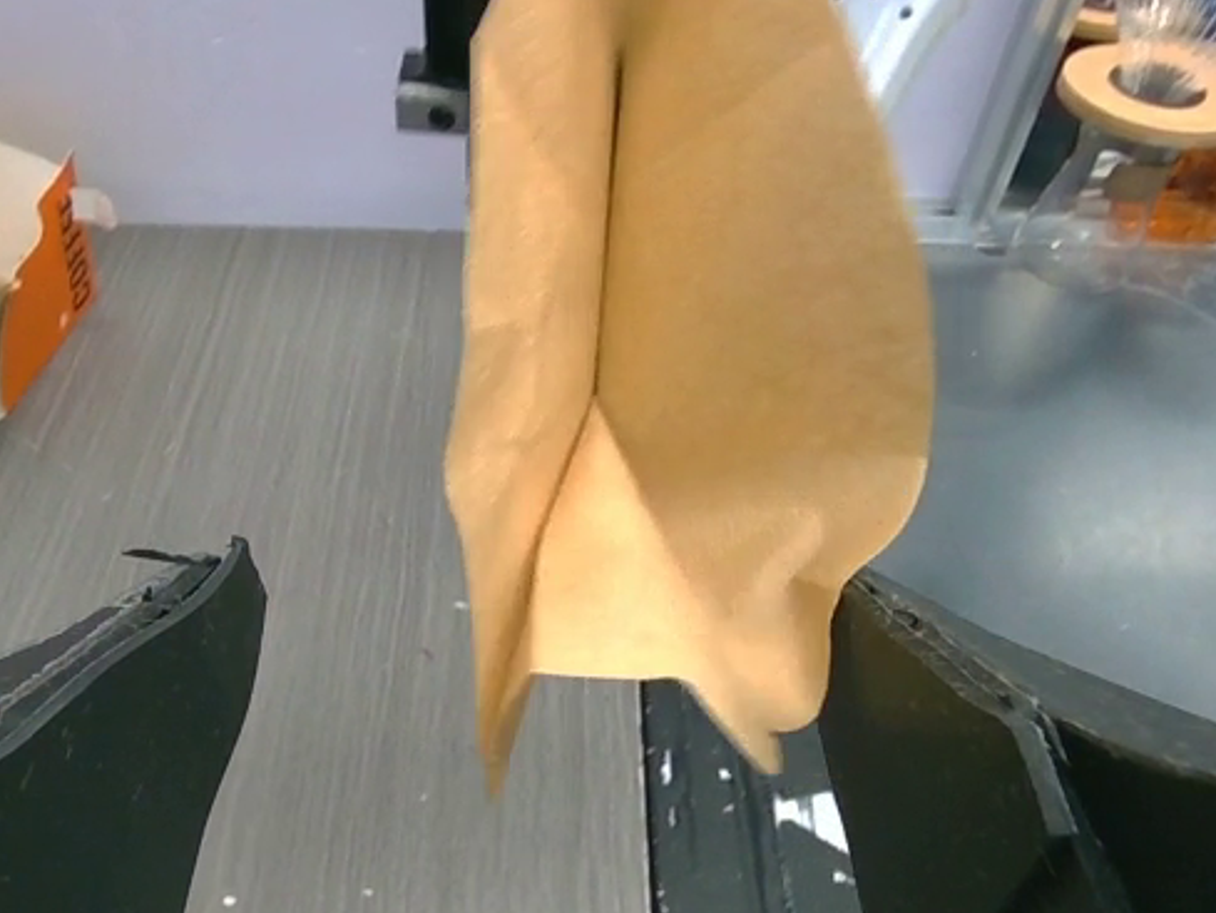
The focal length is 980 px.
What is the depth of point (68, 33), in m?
0.704
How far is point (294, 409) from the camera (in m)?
0.642
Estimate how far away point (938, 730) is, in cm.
10.1
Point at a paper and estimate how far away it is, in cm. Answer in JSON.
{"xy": [690, 436], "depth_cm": 13.4}
